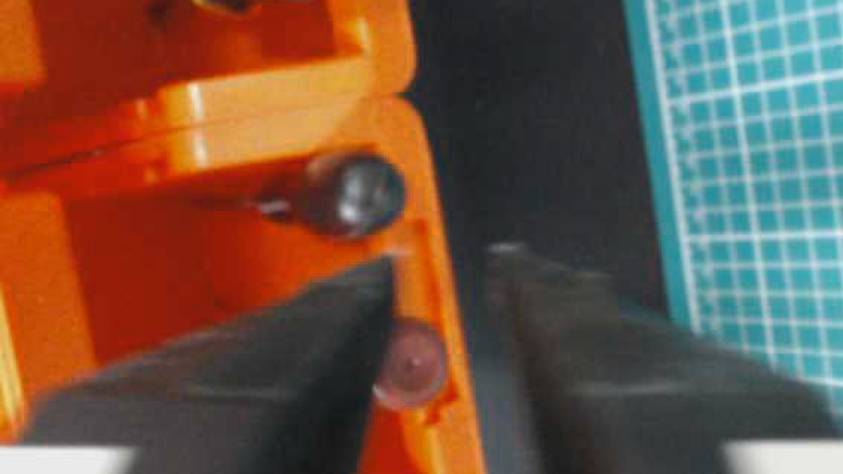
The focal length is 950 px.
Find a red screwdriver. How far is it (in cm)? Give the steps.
Pixel: (409, 369)
Edge pixels: (402, 408), (431, 327)
Size in the image = √((431 − 402)² + (408 − 327)²) = 86 px
Actual size ≈ 1.8 cm
Distance from the camera = focal length × actual size ÷ size in the image = 950 × 1.8 ÷ 86 = 19.9 cm
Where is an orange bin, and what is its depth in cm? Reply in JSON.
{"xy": [179, 116], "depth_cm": 21.5}
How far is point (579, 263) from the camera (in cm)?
39.0
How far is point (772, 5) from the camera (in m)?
0.305
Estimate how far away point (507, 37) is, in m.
0.397
